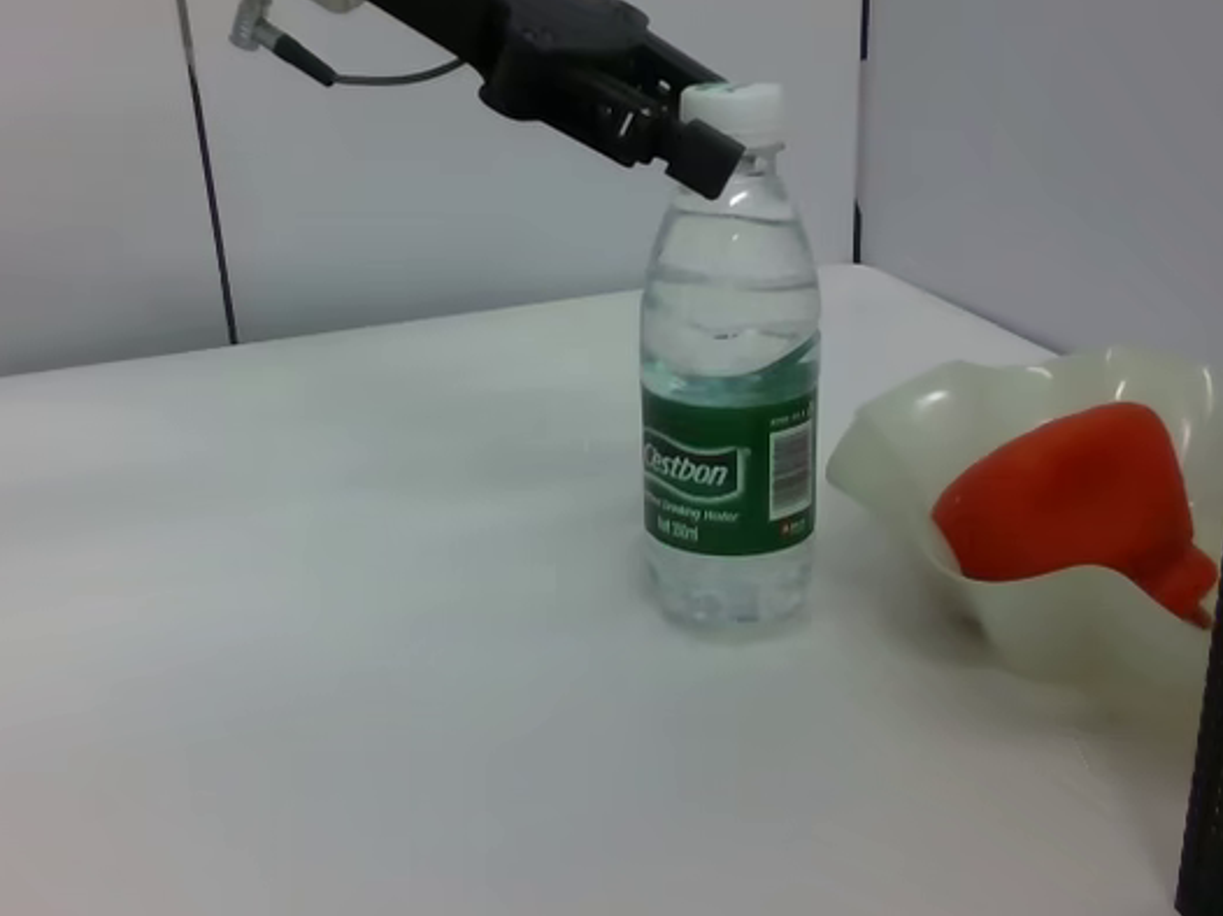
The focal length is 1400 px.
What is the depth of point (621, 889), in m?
0.375
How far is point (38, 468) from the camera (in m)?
0.672
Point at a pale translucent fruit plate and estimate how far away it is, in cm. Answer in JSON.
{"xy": [1084, 628], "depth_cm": 41.8}
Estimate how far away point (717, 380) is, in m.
0.457
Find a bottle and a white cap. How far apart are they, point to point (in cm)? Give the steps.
Bottle: pixel (733, 308), depth ~ 45.2 cm
White cap: pixel (747, 112), depth ~ 43.5 cm
Difference across the image ~ 5.9 cm
Depth difference = 45.2 - 43.5 = 1.7 cm
Straight-line distance = sqrt(difference across the image**2 + depth difference**2) = sqrt(5.9**2 + 1.7**2) = 6.1 cm
